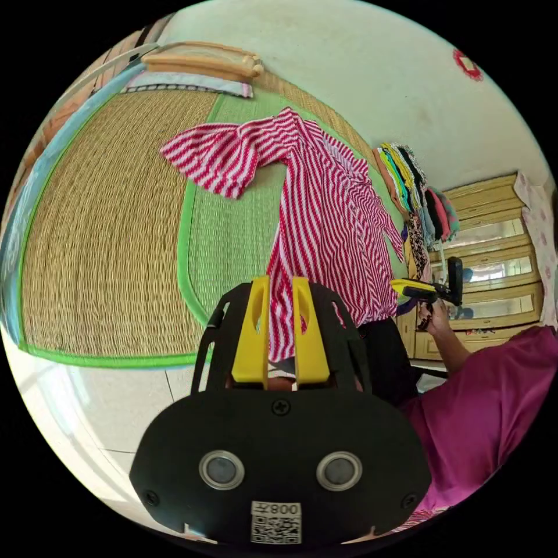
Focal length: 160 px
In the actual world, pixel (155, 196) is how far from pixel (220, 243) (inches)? Around 4.9 inches, point to point.
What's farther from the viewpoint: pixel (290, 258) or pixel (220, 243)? Pixel (290, 258) is deeper.
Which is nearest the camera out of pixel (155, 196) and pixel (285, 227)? That would be pixel (155, 196).
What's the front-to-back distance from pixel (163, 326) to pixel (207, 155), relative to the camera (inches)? Close to 1.3 inches.
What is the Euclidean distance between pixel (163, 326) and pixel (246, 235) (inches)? roughly 7.0 inches
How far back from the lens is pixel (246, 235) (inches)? 9.7 inches, roughly.
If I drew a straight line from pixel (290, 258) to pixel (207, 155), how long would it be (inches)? About 9.1 inches apart.
